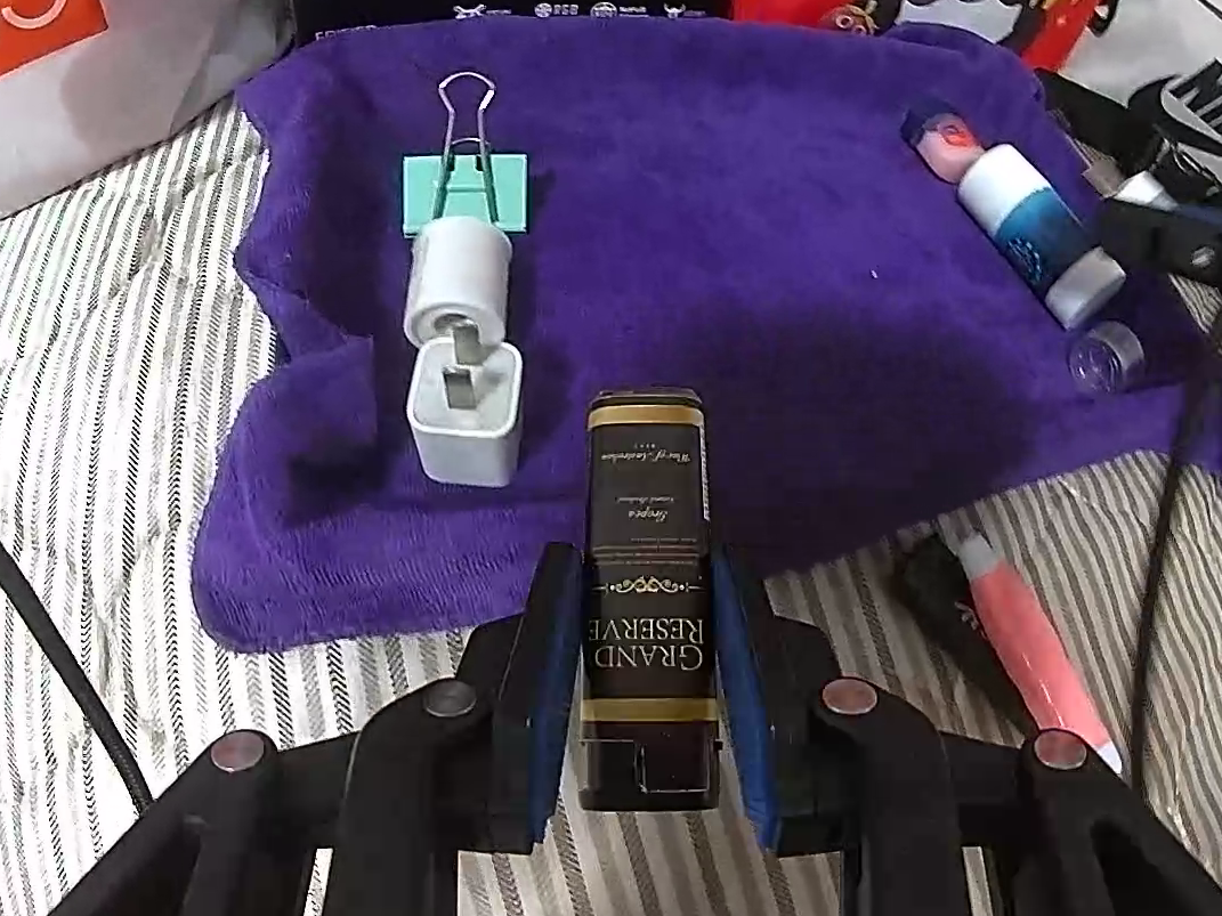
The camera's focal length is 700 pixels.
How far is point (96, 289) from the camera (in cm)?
19.8
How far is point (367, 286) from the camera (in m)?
0.202
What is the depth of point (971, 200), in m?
0.266
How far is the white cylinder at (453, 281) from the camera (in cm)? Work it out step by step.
Physical size ≈ 2.7 cm
Endpoints: (410, 279), (507, 285)
Size in the image = √((507 − 410)² + (285 − 279)²) = 97 px
Distance from the camera = focal length × physical size / size in the image = 700 × 2.7 / 97 = 19.5 cm
